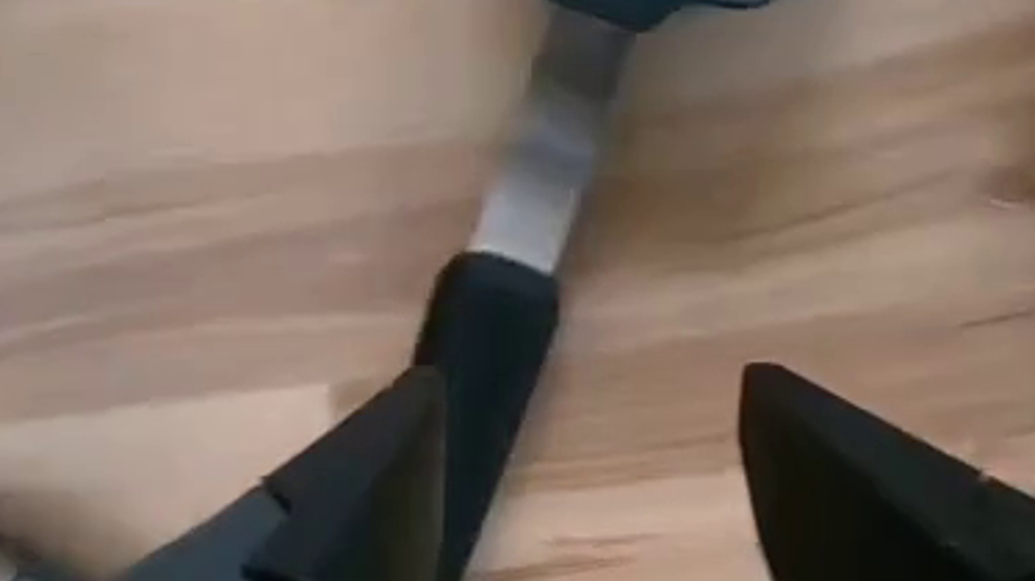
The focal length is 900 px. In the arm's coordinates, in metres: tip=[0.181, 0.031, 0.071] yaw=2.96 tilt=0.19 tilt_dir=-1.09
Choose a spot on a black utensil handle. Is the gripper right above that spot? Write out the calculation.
Black utensil handle: at (493, 300)
Going straight down, the gripper lands at: (617, 256)
Offset right in the picture ~ -0.023 m
Offset up in the picture ~ -0.006 m
Picture right, in the arm's axes = (cos(yaw), sin(yaw)) = (cos(2.96), sin(2.96)) = (-0.984, 0.181)
Picture up, in the arm's axes = (-sin(yaw), cos(yaw)) = (-0.181, -0.984)
Move = offset right * picture right + offset up * picture up = -0.023 * (-0.984, 0.181) + (-0.006) * (-0.181, -0.984) = (0.024, 0.002) m
Goal = tip + move = (0.181, 0.031) + (0.024, 0.002) = (0.205, 0.033) m
Length of the move = sqrt(0.024**2 + 0.002**2) = 0.024 m
Lined up (within 0.02 m)? 0.024 >= 0.02, so no
